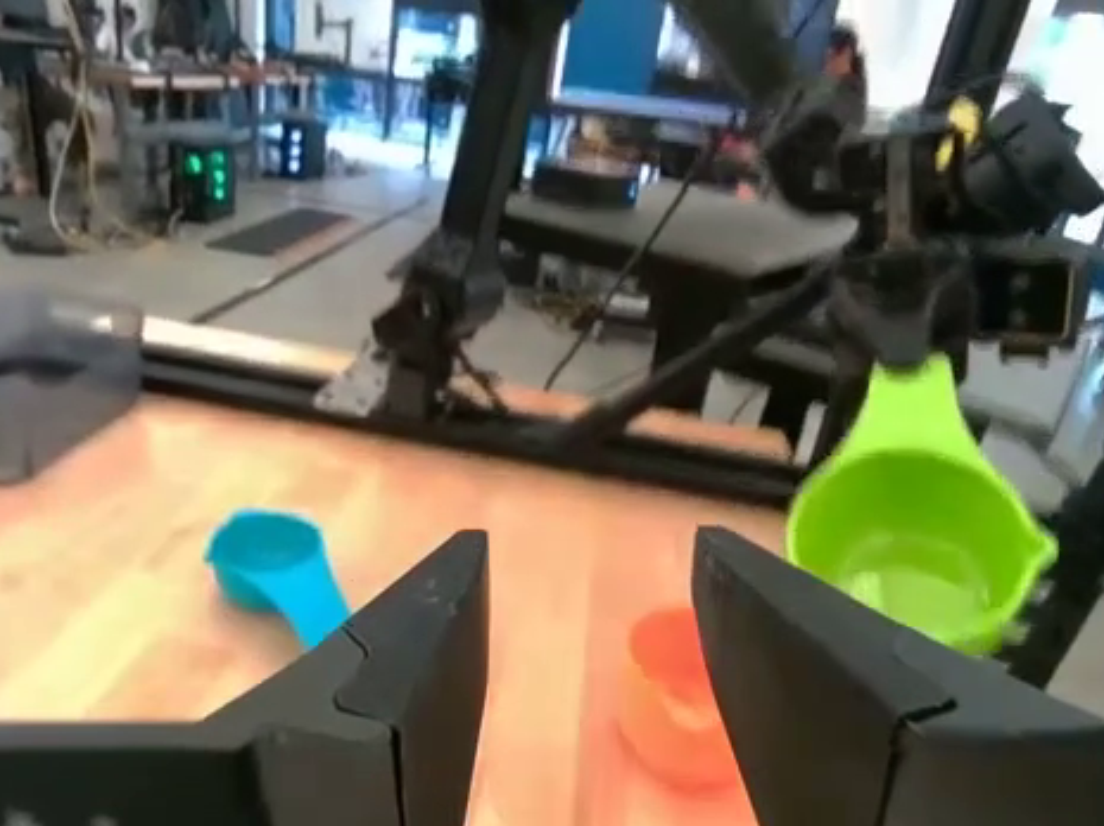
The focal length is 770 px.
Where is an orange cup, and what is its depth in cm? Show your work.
Pixel: (668, 710)
Edge pixels: (642, 618), (688, 789)
Apparent span = sqrt((688 - 642)**2 + (789 - 618)**2) = 177 px
Real span ~ 8.5 cm
Depth = focal length * real span / apparent span = 770 * 8.5 / 177 = 37.0 cm
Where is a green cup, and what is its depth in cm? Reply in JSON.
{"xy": [917, 532], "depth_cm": 29.5}
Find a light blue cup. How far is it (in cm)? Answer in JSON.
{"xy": [267, 556], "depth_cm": 46.9}
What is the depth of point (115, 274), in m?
3.574
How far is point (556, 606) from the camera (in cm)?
49.4
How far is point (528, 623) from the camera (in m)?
0.475
